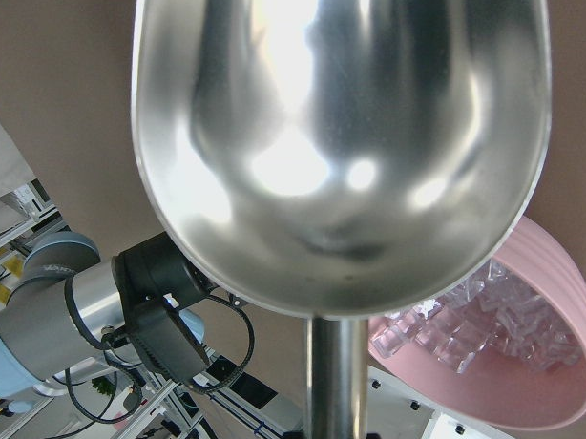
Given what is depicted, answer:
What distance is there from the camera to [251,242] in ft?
0.430

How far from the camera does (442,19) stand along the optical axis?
13.1 cm

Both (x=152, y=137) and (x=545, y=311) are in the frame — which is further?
(x=545, y=311)

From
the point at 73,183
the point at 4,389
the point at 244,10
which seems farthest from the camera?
the point at 73,183

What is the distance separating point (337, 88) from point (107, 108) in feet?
2.014

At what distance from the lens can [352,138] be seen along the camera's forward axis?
13.5 cm

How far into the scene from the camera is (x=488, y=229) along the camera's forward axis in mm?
134

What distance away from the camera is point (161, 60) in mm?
124

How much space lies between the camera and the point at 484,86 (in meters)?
0.136

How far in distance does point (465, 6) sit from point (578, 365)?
11.21 inches

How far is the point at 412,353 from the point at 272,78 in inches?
13.34

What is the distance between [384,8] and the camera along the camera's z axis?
0.421ft

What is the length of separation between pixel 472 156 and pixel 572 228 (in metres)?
0.230

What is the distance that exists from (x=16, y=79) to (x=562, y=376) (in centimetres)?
96.8

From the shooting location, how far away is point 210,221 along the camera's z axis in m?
0.130

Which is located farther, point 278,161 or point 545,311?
point 545,311

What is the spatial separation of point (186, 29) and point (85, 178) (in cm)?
89.5

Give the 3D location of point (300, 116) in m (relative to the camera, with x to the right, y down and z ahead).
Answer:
(0.002, -0.031, 0.134)

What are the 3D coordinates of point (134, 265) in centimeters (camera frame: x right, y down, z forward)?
(-14.0, 4.1, 38.9)

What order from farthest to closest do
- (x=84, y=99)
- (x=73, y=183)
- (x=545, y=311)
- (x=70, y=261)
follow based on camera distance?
1. (x=73, y=183)
2. (x=84, y=99)
3. (x=70, y=261)
4. (x=545, y=311)

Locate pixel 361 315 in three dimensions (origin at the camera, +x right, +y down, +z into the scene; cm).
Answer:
(1.7, 2.4, 11.2)

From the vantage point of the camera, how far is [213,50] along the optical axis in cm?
12.7

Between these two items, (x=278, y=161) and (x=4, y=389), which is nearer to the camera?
(x=278, y=161)
